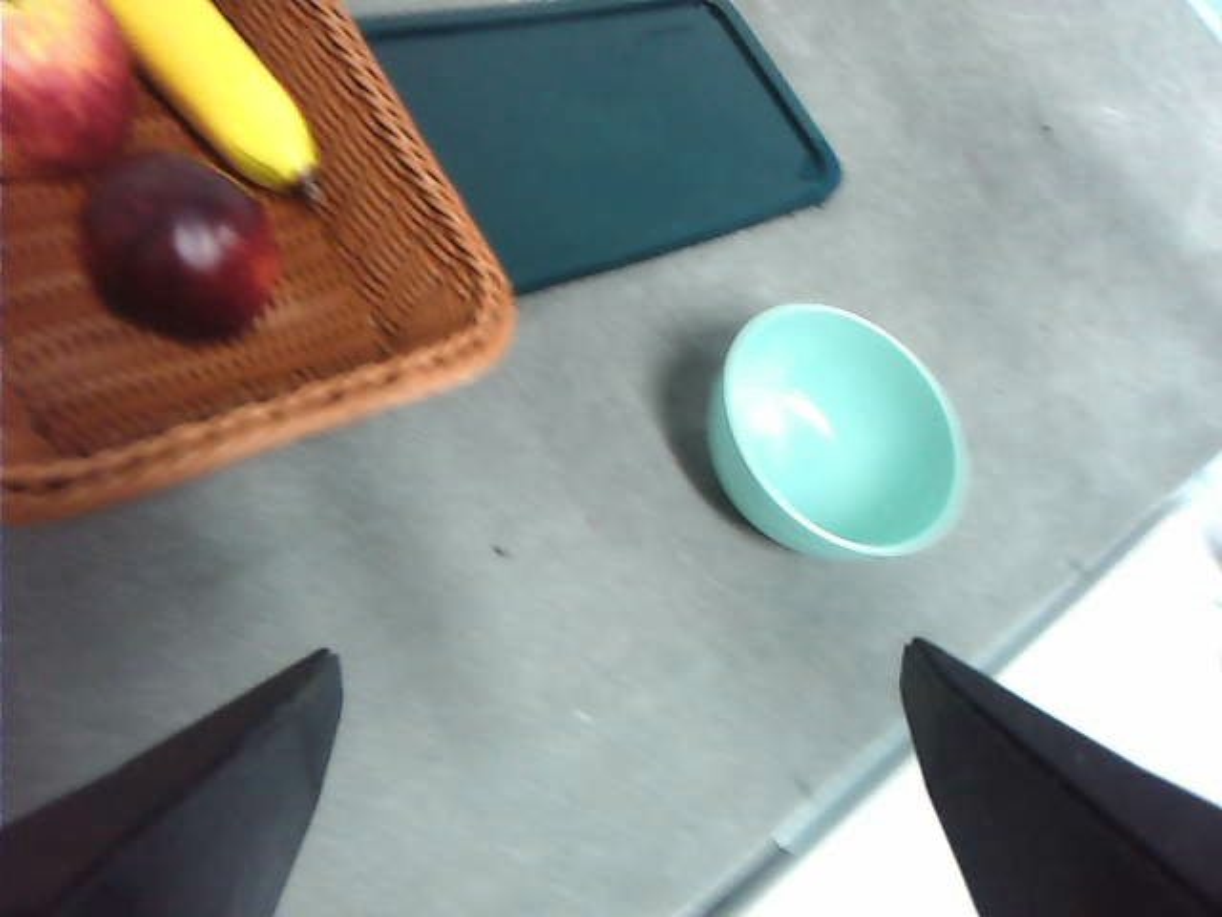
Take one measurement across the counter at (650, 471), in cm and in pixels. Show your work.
Physical size: about 25.6 cm
Endpoints: (525, 298), (857, 754)
Apparent size = sqrt((857 - 525)^2 + (754 - 298)^2) = 564 px
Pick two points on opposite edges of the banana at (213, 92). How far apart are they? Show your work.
Physical size: about 3.8 cm
Endpoints: (183, 119), (257, 55)
Apparent size = sqrt((257 - 183)^2 + (119 - 55)^2) = 98 px
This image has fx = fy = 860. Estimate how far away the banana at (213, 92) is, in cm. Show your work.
Depth = focal length * physical size / apparent size = 860 * 3.8 / 98 = 33.3 cm
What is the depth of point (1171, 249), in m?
0.650
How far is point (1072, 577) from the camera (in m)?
0.473
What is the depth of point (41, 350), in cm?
31.2
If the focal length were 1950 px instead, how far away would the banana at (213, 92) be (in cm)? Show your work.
Depth = focal length * physical size / apparent size = 1950 * 3.8 / 98 = 75.6 cm
